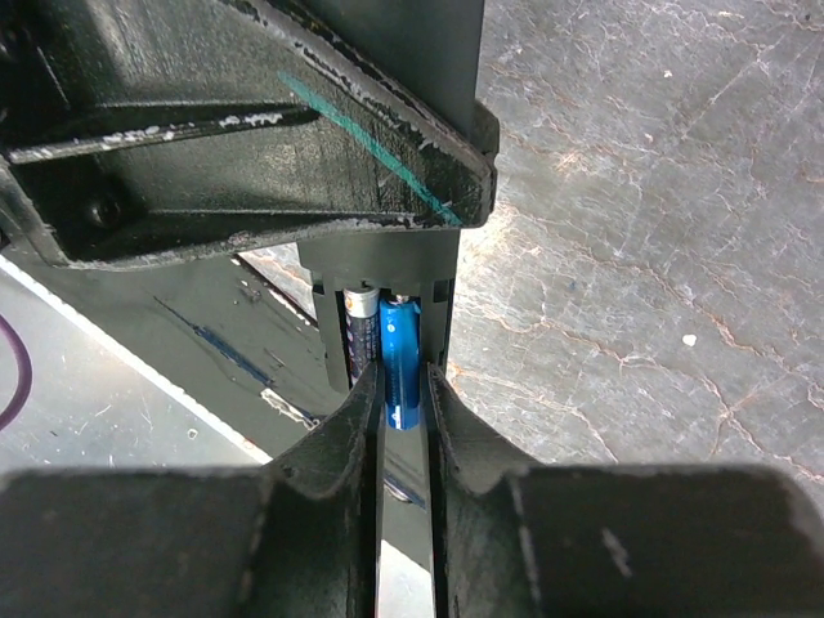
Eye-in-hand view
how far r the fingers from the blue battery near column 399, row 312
Approx. 2.8 centimeters.

